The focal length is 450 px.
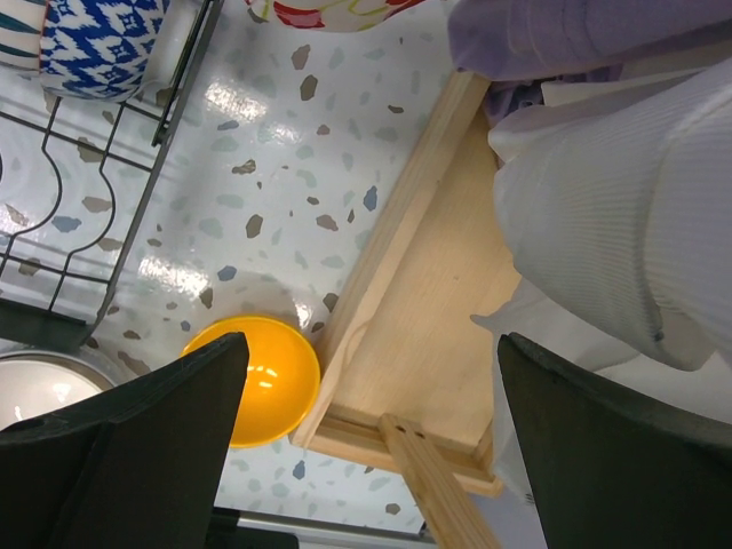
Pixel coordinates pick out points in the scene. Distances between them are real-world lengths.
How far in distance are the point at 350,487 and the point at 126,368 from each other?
251 mm

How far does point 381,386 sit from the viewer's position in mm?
442

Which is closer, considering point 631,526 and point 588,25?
point 631,526

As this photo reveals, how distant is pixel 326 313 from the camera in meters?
0.411

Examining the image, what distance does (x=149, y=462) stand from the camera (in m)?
0.085

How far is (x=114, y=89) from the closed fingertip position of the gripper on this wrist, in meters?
0.215

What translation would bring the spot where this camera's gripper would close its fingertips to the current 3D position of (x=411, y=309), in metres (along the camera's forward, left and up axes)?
(0.280, -0.036, -0.009)

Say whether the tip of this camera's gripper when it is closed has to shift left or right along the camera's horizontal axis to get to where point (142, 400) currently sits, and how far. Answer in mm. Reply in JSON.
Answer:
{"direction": "left", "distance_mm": 44}

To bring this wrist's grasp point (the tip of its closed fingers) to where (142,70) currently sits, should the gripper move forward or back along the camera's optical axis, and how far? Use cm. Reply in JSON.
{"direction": "forward", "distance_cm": 9.9}

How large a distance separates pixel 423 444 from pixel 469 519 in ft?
0.320

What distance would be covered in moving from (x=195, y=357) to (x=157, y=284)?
11.07 inches

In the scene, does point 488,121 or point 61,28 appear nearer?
point 61,28

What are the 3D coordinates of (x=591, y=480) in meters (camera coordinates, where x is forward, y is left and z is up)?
(0.083, -0.041, -0.037)

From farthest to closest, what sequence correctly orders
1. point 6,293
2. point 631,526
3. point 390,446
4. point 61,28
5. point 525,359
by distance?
point 390,446 > point 6,293 > point 61,28 > point 525,359 > point 631,526

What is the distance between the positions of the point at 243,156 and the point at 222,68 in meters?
0.065

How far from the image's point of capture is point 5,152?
12.18 inches

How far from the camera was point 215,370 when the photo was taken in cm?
11.9

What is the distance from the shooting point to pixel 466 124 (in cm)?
34.6

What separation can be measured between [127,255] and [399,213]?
0.710 feet

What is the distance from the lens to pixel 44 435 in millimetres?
62

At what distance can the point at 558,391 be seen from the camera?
9.8 centimetres

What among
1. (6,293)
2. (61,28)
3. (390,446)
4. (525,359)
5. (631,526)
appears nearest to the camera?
(631,526)

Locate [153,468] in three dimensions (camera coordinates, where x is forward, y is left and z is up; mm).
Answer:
(87, 43, -37)

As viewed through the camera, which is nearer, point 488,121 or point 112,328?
point 112,328

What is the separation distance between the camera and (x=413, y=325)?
0.435 m

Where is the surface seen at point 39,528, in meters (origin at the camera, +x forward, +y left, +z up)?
(0.062, 0.047, -0.034)

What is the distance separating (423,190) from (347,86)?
10.8cm
